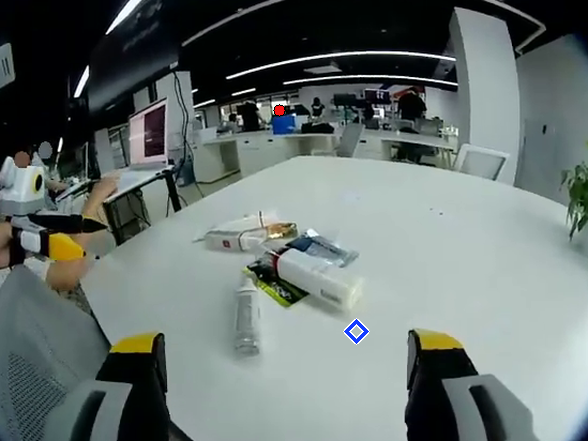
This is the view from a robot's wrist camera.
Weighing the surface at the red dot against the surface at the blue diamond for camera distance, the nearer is the surface at the blue diamond.
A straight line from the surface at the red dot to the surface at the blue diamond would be 6.12 meters long.
